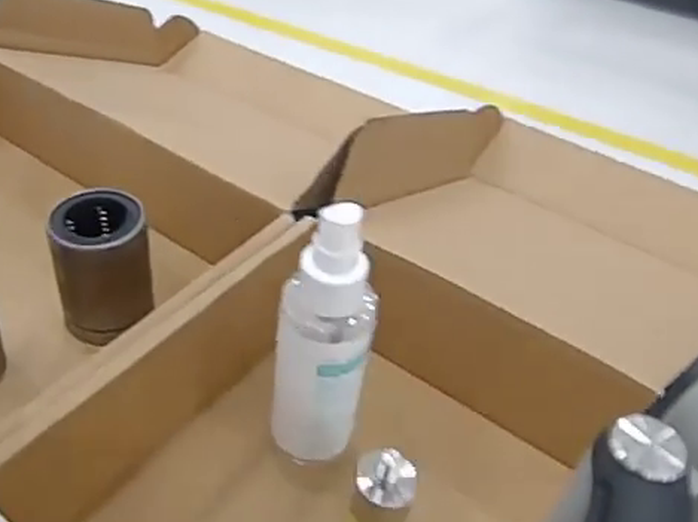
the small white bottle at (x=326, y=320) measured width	40 millimeters
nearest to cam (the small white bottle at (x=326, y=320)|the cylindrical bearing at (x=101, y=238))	the small white bottle
